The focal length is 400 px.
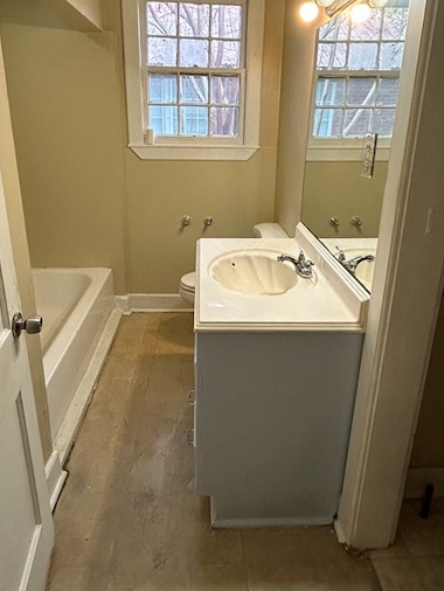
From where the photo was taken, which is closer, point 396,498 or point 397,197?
point 397,197

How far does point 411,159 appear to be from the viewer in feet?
3.16

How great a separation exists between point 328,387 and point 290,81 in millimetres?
1817

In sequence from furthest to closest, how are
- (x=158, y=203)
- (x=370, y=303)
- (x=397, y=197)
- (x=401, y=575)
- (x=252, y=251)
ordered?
(x=158, y=203), (x=252, y=251), (x=401, y=575), (x=370, y=303), (x=397, y=197)

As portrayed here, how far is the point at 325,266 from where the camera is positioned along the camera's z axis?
1.61 m

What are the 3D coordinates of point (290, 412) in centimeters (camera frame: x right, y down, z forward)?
(23, 38, 140)

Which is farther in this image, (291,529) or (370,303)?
(291,529)

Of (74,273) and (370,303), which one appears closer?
(370,303)

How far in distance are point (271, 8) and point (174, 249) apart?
5.69 feet

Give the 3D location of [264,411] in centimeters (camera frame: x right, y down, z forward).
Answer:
(14, 37, 139)

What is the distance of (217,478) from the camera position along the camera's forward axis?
1.49m

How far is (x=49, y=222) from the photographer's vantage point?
9.16 feet

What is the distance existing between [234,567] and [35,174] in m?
2.48

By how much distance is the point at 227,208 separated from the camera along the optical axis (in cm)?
282

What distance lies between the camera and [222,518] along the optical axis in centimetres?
159

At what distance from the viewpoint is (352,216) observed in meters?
1.51

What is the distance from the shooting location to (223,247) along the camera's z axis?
6.02 feet

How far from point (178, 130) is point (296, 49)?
0.94m

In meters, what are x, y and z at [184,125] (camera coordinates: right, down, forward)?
(-0.26, -1.20, 2.61)

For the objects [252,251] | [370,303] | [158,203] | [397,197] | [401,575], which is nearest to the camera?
[397,197]

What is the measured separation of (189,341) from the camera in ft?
8.97

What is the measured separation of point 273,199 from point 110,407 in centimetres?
173

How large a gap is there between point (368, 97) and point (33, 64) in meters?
2.14
